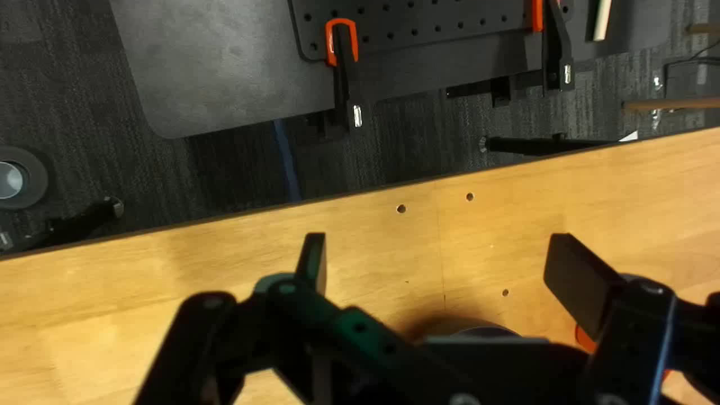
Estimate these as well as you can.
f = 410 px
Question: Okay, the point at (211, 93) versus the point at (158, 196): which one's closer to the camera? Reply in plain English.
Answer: The point at (211, 93) is nearer.

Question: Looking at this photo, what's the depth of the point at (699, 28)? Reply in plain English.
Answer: I'd say 1.592 m.

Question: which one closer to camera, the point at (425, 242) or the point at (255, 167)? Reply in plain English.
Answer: The point at (425, 242) is in front.

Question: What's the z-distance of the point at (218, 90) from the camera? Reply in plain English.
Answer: The point at (218, 90) sits about 0.444 m away.

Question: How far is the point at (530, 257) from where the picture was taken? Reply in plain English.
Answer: About 0.505 m.

